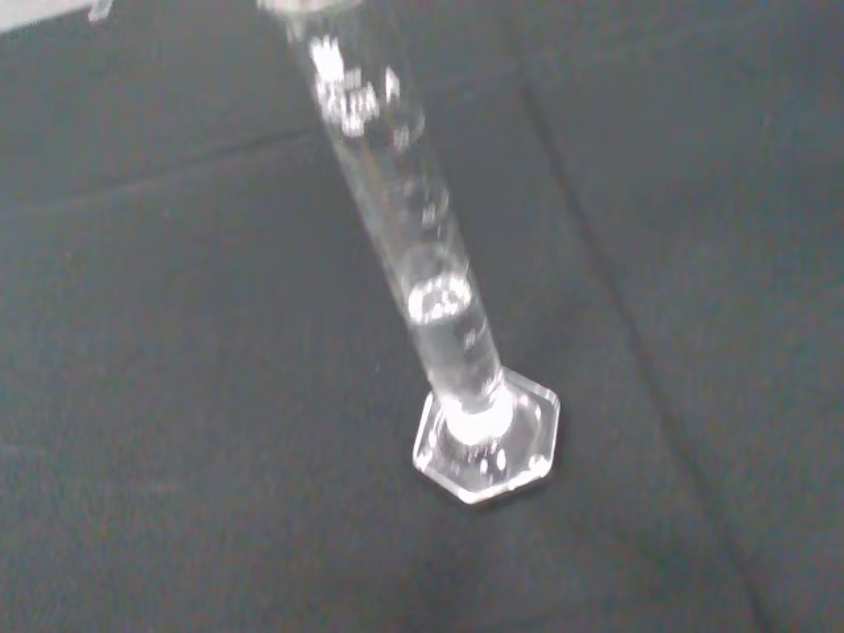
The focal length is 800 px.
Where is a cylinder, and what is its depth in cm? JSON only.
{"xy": [347, 45], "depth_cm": 19.1}
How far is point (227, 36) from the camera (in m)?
0.65
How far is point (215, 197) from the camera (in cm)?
49.8
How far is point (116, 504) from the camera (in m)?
0.35
